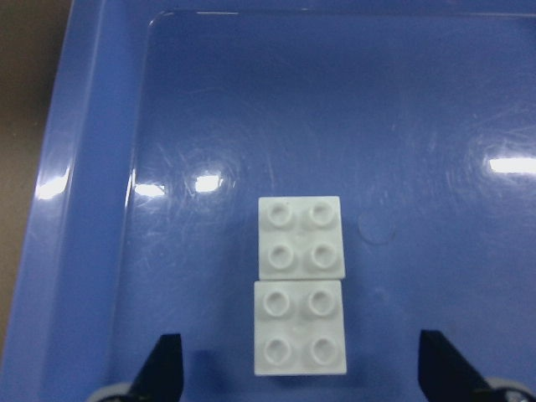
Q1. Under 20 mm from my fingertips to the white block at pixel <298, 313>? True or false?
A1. False

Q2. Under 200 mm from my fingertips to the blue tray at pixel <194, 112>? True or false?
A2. True

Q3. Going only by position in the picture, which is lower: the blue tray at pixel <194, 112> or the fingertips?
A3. The fingertips

